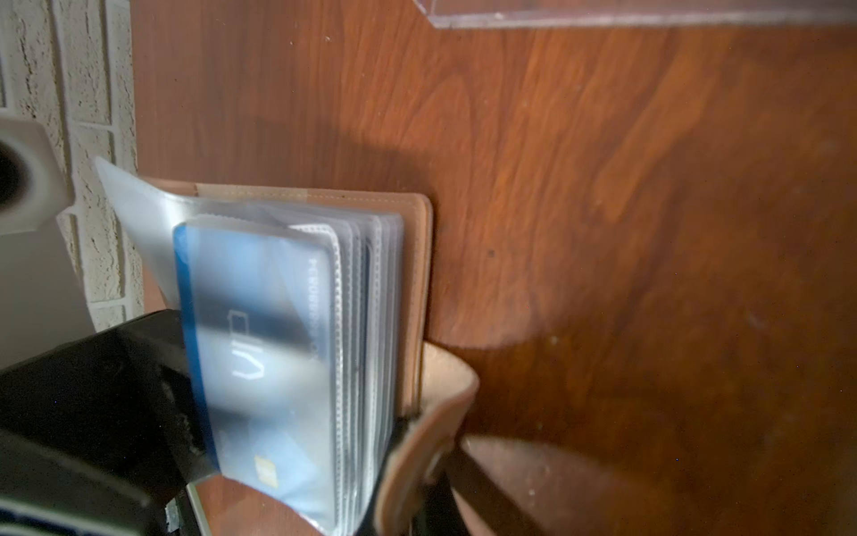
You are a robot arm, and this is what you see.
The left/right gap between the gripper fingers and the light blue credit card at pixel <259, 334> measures 4 cm left.
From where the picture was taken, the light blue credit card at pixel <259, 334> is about 8 cm away.
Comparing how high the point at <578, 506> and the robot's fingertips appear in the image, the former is lower.
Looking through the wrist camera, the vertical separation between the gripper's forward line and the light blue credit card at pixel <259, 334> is 4 cm up.
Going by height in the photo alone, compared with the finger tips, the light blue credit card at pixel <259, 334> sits higher.
